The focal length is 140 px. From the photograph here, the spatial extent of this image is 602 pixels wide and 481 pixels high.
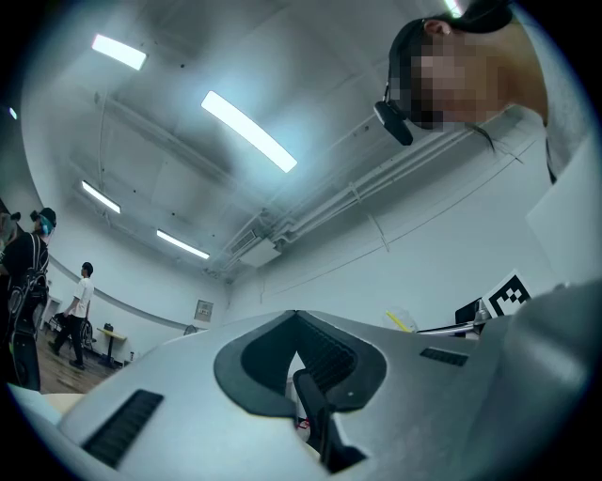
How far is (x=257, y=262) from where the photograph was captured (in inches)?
124.68

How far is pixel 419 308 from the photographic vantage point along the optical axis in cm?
113.1

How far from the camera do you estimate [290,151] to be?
217.6 cm

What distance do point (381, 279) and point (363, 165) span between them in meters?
2.021

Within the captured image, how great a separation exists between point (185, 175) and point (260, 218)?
1627 millimetres

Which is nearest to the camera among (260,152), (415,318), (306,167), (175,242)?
(415,318)

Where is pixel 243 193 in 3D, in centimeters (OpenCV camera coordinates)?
(-107.8, -89.9, 251.8)

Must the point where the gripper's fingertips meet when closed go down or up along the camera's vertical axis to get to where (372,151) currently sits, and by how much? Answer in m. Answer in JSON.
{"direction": "up", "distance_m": 1.337}

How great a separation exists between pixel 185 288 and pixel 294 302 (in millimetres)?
3316

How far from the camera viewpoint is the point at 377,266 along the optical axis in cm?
167.9

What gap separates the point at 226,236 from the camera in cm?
329.4

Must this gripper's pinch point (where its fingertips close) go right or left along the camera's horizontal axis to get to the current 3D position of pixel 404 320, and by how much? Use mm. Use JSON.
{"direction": "right", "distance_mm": 947}

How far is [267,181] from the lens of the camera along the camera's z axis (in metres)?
2.451

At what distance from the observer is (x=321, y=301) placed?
2.028 m

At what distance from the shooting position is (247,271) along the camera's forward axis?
4.067 metres

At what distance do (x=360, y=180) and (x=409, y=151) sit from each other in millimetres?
732

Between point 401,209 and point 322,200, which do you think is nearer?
point 401,209

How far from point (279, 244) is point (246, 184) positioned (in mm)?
1348

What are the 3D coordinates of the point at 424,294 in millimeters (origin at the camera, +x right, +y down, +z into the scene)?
(1320, 578, 1158)

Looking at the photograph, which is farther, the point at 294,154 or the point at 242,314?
the point at 242,314

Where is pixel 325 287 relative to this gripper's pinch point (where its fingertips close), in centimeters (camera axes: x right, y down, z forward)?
(39.1, 66.8, 198.1)

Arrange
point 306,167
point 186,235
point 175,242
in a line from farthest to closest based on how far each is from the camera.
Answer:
point 186,235 → point 175,242 → point 306,167

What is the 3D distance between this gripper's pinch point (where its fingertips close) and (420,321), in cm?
174.6

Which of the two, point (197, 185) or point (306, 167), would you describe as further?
point (197, 185)

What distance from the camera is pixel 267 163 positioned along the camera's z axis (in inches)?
86.39

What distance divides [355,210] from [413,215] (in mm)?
968

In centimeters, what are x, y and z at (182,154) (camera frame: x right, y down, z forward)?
(-198.4, -144.8, 175.7)
